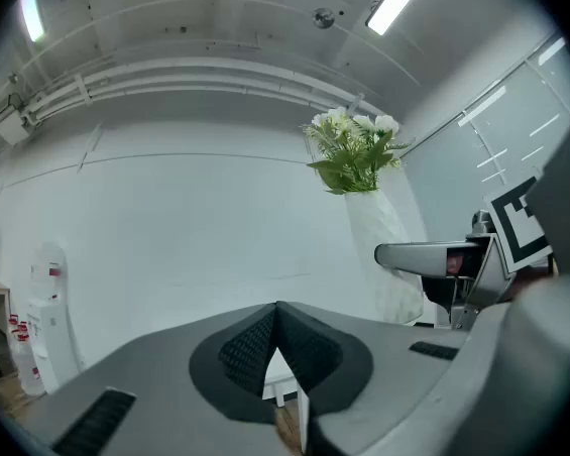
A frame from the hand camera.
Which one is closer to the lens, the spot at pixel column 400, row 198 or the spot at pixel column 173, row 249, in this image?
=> spot at pixel column 173, row 249
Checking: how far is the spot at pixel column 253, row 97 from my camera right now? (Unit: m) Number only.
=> 1.91
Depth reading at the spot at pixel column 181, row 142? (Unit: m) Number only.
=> 1.35
